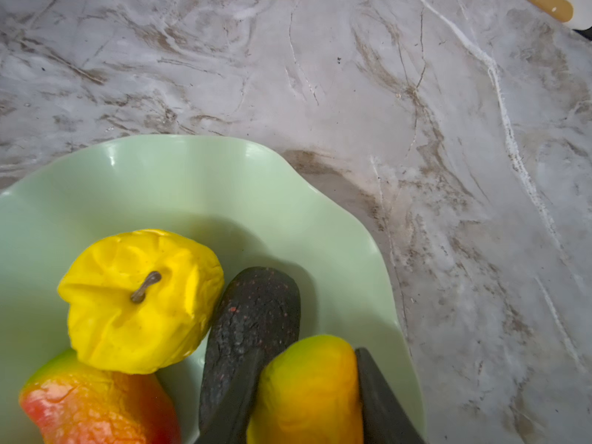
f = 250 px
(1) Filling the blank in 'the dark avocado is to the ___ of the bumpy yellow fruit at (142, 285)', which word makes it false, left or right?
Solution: left
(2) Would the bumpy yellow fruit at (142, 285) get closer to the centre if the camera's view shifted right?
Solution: no
